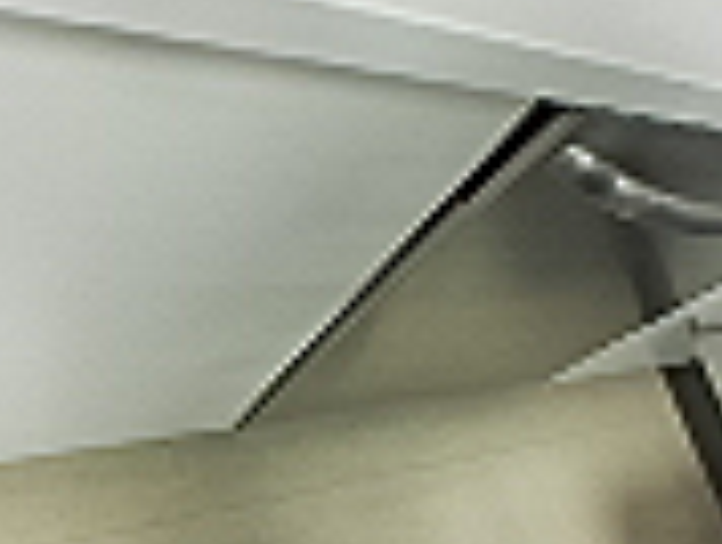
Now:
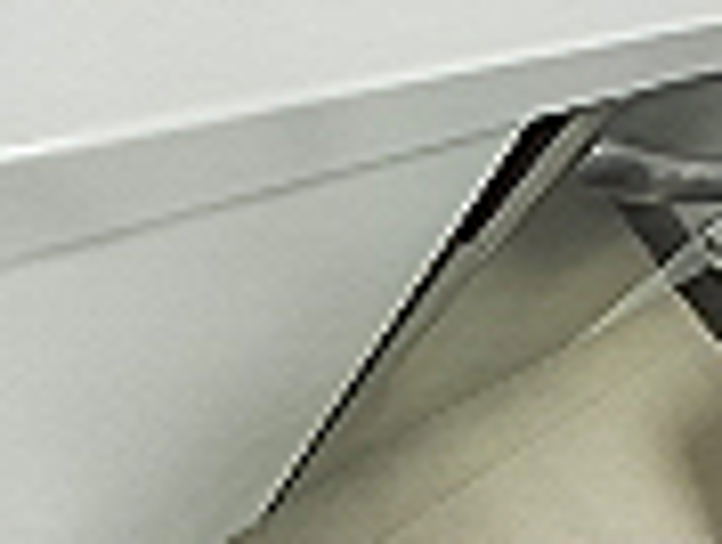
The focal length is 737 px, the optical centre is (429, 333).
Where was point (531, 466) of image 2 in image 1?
[481, 474]
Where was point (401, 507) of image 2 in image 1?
[357, 466]
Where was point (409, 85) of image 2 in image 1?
[440, 30]
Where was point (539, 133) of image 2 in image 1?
[538, 117]
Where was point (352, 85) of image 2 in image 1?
[405, 16]
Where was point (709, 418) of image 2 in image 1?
[656, 491]
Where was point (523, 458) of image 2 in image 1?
[476, 465]
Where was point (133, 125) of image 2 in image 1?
out of view
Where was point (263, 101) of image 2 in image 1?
[350, 4]
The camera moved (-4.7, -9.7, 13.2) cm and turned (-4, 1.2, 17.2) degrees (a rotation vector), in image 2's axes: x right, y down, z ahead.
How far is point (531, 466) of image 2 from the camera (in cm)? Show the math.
Match in image 1: (481, 474)
Lens distortion: small
With the camera's turn undone = (481, 474) rotated by (4, -1.2, -17.2) degrees = (497, 403)
Disparity in y = 403 − 466 = -63 px
Pixels from centre = 403 − 333 = 70 px
Depth = (focal length × move down − pixels from centre × move ahead) ÷ disparity = (737 × (-9.7) − 70 × 13.2) ÷ (-63) = (-7148.9 − 924) ÷ (-63) = -8072.9 ÷ (-63) = 128.1 cm
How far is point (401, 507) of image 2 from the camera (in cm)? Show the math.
Match in image 1: (357, 466)
Lens distortion: small
With the camera's turn undone = (357, 466) rotated by (4, -1.2, -17.2) degrees = (377, 432)
Disparity in y = 432 − 507 = -75 px
Pixels from centre = 432 − 333 = 99 px
Depth = (focal length × move down − pixels from centre × move ahead) ÷ disparity = (737 × (-9.7) − 99 × 13.2) ÷ (-75) = (-7148.9 − 1306.8) ÷ (-75) = -8455.7 ÷ (-75) = 112.7 cm
